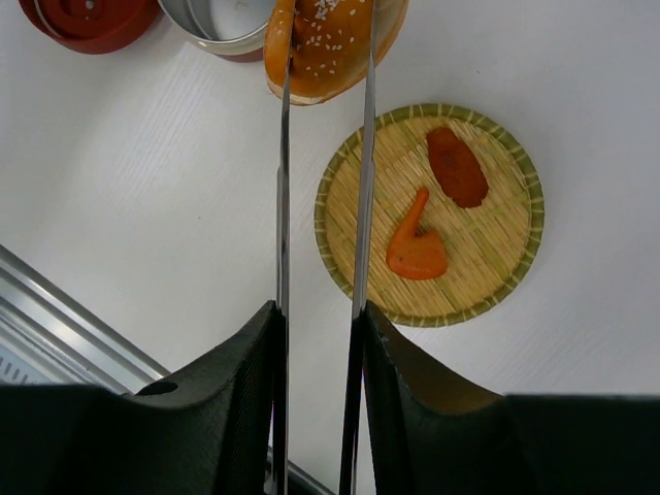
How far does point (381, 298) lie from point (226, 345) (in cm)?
25.6

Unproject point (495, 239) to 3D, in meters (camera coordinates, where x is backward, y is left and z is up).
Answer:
(-0.324, -0.133, 0.009)

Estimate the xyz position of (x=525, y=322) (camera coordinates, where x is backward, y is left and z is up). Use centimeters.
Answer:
(-34.5, -16.8, -6.1)

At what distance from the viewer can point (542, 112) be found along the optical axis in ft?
1.015

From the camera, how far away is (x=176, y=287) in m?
0.391

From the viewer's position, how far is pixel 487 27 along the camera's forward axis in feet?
0.996

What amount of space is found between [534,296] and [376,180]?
6.52 inches

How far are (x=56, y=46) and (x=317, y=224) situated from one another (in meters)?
0.288

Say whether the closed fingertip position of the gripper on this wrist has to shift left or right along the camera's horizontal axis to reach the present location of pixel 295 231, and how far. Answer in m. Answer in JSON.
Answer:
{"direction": "left", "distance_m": 0.027}

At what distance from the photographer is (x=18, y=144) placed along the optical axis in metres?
0.386

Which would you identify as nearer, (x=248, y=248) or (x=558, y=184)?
(x=558, y=184)

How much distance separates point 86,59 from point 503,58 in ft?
1.170

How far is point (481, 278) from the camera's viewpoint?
1.084ft

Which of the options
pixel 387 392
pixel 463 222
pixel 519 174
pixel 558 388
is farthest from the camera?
pixel 558 388

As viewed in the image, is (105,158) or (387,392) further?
(105,158)

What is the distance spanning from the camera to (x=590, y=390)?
349mm

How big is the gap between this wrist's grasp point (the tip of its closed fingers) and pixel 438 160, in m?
0.202

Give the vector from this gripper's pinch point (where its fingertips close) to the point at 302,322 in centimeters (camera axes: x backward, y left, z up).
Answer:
(-22.9, 2.2, -4.6)

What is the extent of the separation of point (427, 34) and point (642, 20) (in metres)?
0.151

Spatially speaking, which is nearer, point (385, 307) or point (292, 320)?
point (385, 307)

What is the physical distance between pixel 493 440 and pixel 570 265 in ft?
1.143

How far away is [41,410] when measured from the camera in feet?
0.107

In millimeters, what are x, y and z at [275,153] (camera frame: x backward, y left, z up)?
(-349, 47, 85)

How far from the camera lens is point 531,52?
30.2cm

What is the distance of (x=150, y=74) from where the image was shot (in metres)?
0.352

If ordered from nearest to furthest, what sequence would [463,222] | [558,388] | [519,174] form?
[519,174] → [463,222] → [558,388]

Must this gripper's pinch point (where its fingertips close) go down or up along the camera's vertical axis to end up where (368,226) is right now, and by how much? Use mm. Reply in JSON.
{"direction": "up", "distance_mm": 41}
